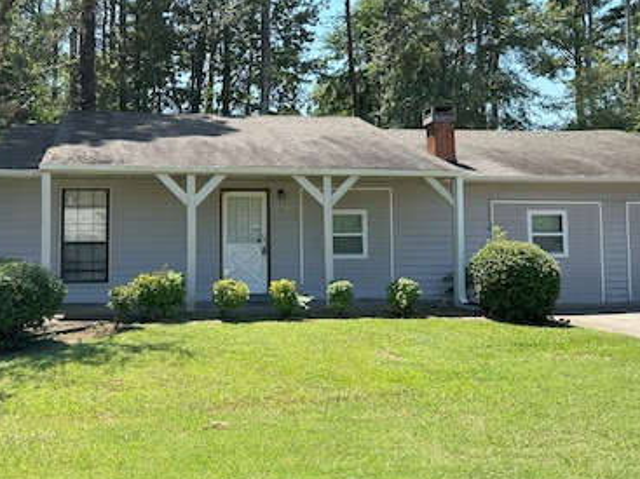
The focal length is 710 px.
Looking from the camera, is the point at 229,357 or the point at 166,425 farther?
the point at 229,357

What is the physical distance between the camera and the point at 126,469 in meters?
4.53

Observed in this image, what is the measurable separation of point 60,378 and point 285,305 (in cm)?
494

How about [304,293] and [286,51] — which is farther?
[286,51]

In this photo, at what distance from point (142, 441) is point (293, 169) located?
775cm

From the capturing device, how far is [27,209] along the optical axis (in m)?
12.7

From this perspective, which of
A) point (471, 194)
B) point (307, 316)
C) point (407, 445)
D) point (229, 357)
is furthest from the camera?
point (471, 194)

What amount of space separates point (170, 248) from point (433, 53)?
1552 cm

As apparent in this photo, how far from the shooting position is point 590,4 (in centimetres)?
3146

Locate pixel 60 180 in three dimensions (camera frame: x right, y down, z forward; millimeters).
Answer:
(-4820, -1094, 12787)

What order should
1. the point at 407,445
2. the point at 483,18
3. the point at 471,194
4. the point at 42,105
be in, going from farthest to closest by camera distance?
1. the point at 483,18
2. the point at 42,105
3. the point at 471,194
4. the point at 407,445

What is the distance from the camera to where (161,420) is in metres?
5.71

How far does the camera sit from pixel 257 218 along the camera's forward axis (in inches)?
547

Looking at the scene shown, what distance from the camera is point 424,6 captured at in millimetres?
25743

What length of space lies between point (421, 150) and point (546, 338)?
5793mm

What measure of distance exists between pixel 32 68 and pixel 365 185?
6.83 metres

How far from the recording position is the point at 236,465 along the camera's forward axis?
4.64 metres

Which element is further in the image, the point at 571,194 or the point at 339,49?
the point at 339,49

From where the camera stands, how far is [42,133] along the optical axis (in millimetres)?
14590

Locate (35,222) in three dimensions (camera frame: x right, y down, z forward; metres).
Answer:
(-5.27, -0.31, 12.76)

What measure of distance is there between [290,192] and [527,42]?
605 inches

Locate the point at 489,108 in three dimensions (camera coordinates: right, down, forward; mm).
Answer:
(5965, -4697, 26128)

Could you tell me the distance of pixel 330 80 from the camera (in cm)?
2966
